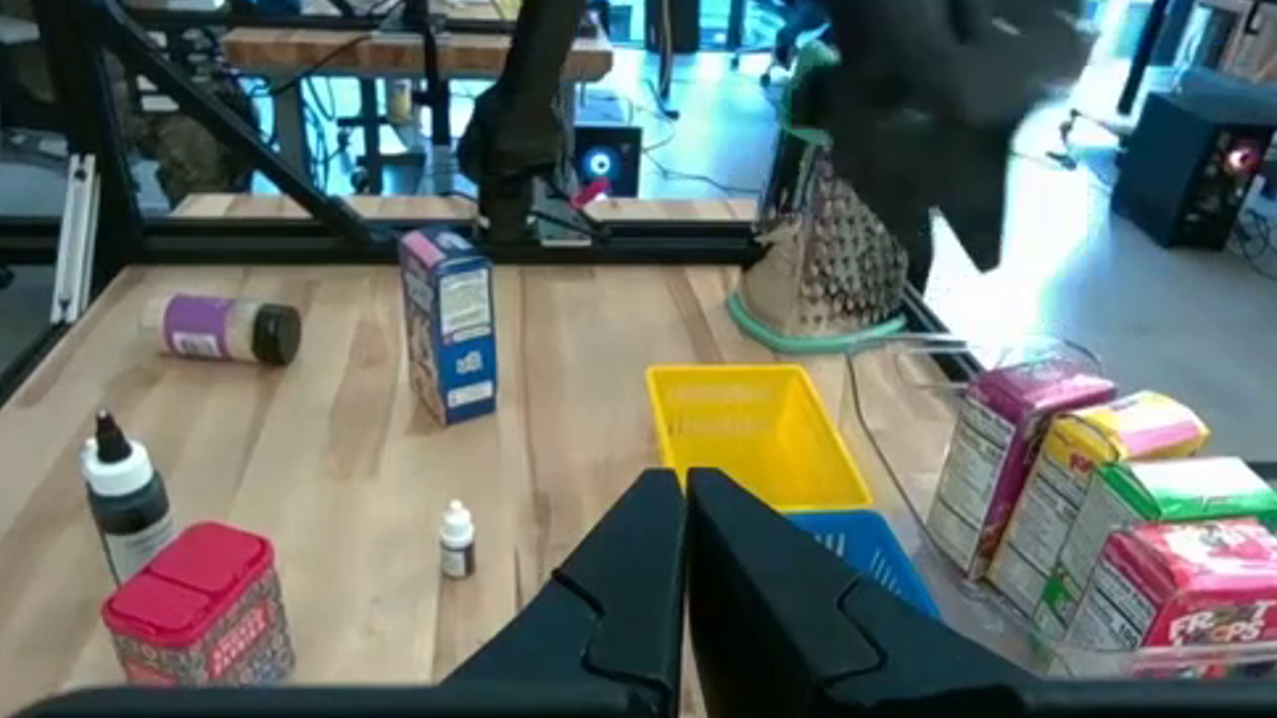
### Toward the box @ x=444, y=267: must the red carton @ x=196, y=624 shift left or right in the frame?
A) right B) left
A) right

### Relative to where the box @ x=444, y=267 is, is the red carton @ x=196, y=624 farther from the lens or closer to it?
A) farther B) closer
B) closer

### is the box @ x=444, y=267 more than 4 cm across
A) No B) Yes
B) Yes

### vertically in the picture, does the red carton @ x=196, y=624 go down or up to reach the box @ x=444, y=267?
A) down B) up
B) up

